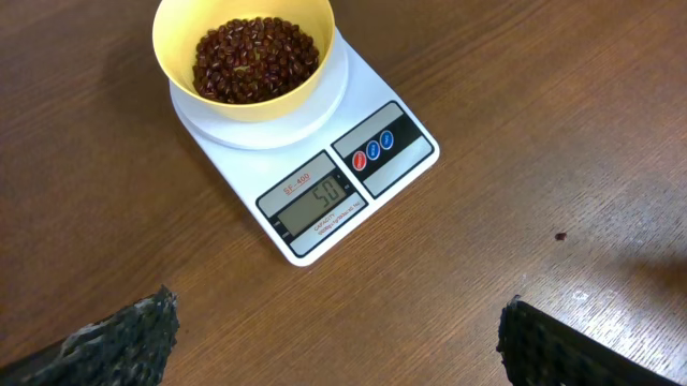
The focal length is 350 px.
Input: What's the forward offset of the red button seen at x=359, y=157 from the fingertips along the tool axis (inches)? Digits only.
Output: 7.5
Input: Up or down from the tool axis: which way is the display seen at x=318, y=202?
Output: down
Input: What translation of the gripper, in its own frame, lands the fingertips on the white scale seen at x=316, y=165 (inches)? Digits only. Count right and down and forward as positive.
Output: [-0.8, 1.1, 7.2]
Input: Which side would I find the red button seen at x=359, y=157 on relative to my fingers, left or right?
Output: right
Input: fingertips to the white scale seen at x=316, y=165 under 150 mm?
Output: No.
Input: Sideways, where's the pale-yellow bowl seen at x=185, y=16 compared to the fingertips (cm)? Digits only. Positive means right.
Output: -11.4
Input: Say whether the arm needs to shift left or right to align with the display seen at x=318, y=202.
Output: left
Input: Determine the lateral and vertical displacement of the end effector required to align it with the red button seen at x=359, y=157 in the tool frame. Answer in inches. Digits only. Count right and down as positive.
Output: [0.5, 0.9]
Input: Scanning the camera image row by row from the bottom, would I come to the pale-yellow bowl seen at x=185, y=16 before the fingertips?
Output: No.
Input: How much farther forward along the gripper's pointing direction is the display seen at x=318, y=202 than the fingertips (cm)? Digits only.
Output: 16.7
